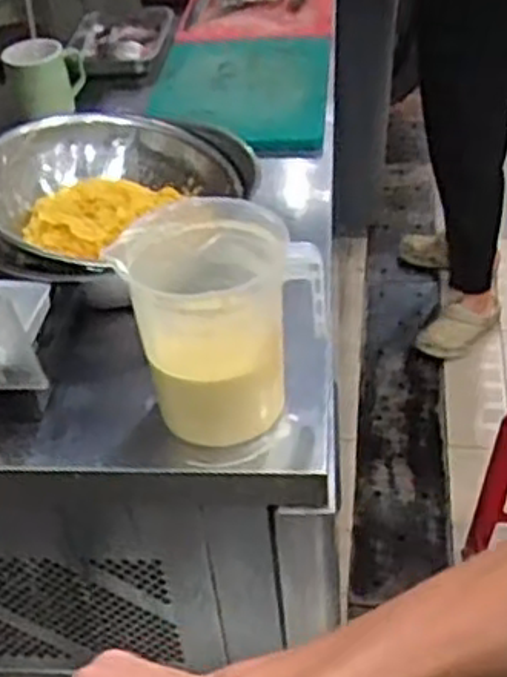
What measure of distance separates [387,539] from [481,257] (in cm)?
79.3

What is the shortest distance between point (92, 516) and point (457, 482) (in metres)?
1.059

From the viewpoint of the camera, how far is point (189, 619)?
3.572 ft

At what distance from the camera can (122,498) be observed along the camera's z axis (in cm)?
96.2

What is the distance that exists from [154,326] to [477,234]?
1.488m

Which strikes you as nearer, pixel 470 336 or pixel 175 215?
pixel 175 215

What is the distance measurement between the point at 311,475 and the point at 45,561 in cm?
34.3

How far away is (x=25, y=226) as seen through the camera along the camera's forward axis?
3.751ft

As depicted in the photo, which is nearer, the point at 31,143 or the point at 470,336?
the point at 31,143

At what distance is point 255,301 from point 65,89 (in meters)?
0.805

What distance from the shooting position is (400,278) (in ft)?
7.626

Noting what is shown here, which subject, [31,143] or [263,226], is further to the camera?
[31,143]

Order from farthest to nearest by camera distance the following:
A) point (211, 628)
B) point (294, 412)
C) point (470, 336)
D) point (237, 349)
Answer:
point (470, 336) → point (211, 628) → point (294, 412) → point (237, 349)

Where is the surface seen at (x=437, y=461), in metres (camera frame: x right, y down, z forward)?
(0.380, 0.254, 1.909)

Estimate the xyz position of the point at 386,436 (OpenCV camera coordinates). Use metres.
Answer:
(0.283, 0.209, 1.965)

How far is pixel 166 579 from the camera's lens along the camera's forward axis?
1048mm

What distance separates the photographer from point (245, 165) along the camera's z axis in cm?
122.5

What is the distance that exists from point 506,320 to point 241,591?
4.424ft

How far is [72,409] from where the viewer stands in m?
0.986

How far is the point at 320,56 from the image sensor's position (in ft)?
5.151

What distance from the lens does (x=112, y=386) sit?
3.401 feet

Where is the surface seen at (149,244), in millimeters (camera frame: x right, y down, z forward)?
(-104, -94, 912)

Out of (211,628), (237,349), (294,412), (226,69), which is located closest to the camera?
(237,349)
